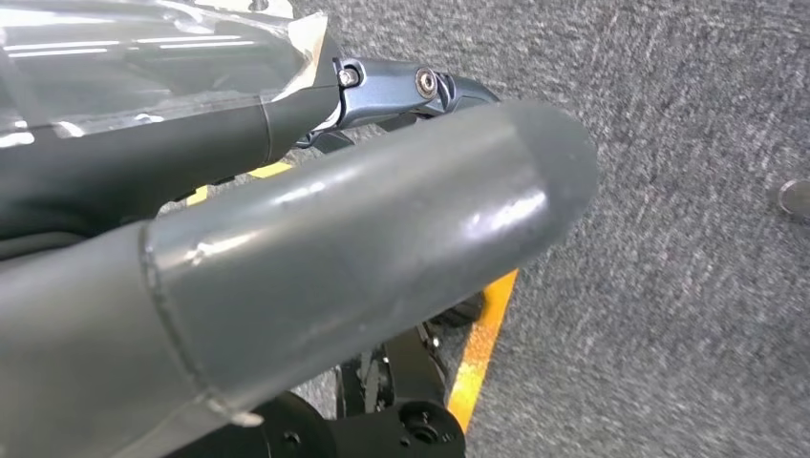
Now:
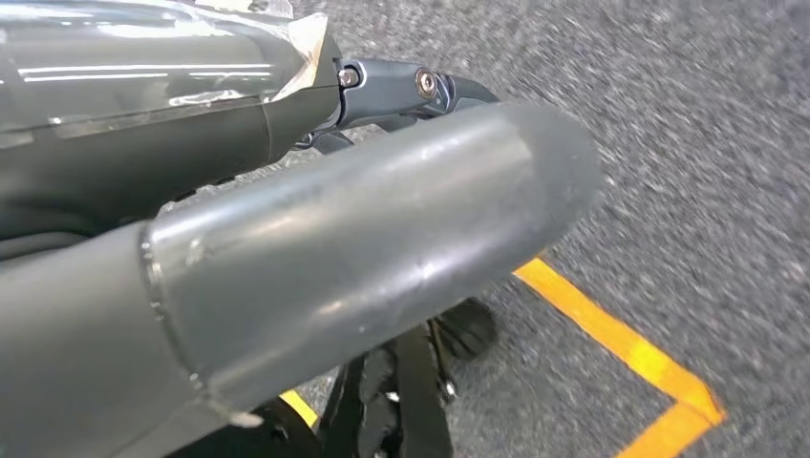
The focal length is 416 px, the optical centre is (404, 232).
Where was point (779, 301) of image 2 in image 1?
[660, 167]
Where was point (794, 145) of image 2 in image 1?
[619, 38]
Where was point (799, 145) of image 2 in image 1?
[622, 37]
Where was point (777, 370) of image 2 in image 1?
[680, 223]
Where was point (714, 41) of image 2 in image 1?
out of view
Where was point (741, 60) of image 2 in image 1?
out of view
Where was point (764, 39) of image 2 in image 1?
out of view
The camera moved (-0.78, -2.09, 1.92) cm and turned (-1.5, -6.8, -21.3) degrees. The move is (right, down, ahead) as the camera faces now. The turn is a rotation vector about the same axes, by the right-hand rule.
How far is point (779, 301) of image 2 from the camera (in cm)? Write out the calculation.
Same point in image 1: (660, 167)
Lens distortion: small
Without the rotation = (660, 167) rotated by (1.5, 6.8, 21.3) degrees = (742, 266)
Disparity in x = 742 - 779 = -37 px
Pixels from centre = 742 - 404 = 338 px
Depth = (focal length * move right - pixels from centre * move ahead) / disparity = (416 * (-0.78) - 338 * 1.92) / (-37) = (-324.48 - 648.96) / (-37) = -973.44 / (-37) = 26.3 cm
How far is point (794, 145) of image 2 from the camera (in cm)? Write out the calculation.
Same point in image 1: (619, 38)
Lens distortion: small
Without the rotation = (619, 38) rotated by (1.5, 6.8, 21.3) degrees = (753, 118)
Disparity in x = 753 - 794 = -41 px
Pixels from centre = 753 - 404 = 349 px
Depth = (focal length * move right - pixels from centre * move ahead) / disparity = (416 * (-0.78) - 349 * 1.92) / (-41) = (-324.48 - 670.08) / (-41) = -994.56 / (-41) = 24.3 cm
